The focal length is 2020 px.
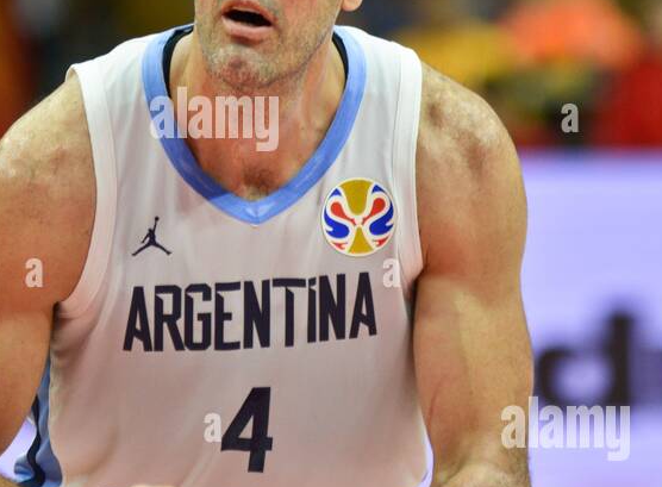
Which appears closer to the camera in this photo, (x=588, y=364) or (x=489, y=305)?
(x=489, y=305)

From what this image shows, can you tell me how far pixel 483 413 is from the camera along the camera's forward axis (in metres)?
3.90

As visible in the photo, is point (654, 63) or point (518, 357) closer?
point (518, 357)

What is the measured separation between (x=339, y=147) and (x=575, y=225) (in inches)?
181

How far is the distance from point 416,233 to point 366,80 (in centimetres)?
34

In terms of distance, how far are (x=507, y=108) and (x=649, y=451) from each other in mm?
1721

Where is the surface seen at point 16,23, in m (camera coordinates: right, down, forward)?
(-1.79, -1.25, 11.40)

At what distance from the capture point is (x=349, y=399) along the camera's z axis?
3949mm

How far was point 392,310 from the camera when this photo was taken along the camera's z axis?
3.92m

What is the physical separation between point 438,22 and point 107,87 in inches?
227

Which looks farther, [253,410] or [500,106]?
[500,106]

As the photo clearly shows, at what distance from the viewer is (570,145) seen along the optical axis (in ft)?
30.3

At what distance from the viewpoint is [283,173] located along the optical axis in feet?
12.9

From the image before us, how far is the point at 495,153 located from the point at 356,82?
31 centimetres

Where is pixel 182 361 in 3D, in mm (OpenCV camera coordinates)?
(-283, 225, 3861)

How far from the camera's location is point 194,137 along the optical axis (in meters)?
3.90

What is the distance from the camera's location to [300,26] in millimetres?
3753

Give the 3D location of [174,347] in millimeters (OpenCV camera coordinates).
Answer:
(-298, 197, 3853)

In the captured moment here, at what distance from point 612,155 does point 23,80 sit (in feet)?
13.3

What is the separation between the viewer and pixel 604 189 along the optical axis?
8499mm

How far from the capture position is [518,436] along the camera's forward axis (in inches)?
155
